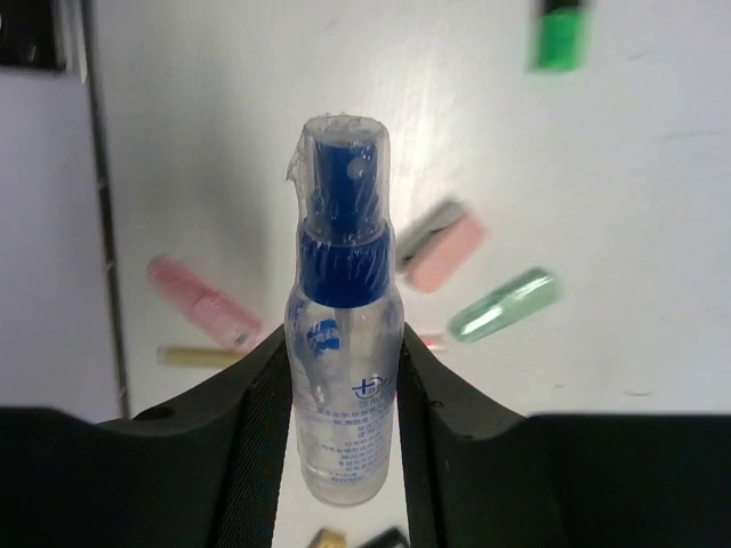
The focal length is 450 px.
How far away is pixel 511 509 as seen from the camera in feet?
0.14

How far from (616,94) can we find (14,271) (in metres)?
0.42

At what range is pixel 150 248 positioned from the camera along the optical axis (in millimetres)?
296

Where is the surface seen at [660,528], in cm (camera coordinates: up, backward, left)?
(-1.6, -2.9, -2.0)

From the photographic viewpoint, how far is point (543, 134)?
0.31 m

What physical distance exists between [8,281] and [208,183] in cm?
14.6

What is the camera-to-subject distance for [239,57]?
10.55 inches

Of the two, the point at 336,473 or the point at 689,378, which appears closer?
the point at 336,473

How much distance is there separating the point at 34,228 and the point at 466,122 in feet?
0.94

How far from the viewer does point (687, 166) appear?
1.083 ft

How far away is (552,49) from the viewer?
0.28 metres

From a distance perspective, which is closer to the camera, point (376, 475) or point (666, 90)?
point (376, 475)

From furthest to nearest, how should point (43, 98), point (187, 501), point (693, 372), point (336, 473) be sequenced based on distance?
point (693, 372) → point (43, 98) → point (336, 473) → point (187, 501)

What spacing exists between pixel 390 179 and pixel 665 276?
0.790 ft

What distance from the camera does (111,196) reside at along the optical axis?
28.3cm

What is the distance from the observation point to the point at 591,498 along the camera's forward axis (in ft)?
0.10

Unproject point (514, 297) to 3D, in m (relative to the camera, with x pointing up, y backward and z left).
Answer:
(-0.012, -0.332, -0.110)

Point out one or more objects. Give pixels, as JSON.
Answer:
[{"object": "clear blue-capped tube", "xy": [339, 308]}]
